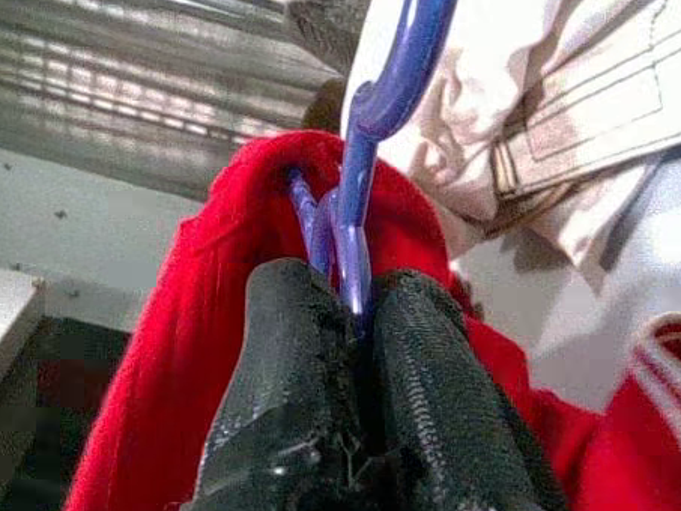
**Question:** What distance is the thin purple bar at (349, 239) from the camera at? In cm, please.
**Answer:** approx. 9.4 cm

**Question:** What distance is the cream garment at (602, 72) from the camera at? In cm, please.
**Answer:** approx. 22.8 cm

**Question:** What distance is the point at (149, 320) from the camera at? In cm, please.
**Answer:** approx. 11.5 cm

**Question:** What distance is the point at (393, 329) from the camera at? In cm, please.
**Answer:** approx. 7.7 cm

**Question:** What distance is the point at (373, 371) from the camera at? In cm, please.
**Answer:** approx. 7.6 cm

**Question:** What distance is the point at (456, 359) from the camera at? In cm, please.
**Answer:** approx. 7.0 cm

